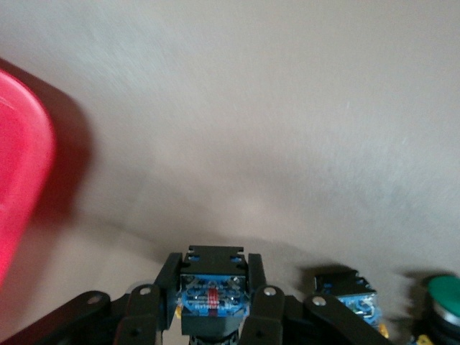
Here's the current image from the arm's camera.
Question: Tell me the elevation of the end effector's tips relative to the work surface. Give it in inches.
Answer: 1.4 inches

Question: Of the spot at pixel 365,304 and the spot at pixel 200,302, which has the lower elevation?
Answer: the spot at pixel 365,304

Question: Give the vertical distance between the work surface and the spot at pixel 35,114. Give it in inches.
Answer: 1.2 inches

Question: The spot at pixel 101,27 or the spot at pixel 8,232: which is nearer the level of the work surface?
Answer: the spot at pixel 101,27

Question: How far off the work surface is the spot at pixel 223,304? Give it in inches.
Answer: 2.6 inches

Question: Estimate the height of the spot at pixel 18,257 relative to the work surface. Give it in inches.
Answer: 0.0 inches

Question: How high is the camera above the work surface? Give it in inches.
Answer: 7.2 inches

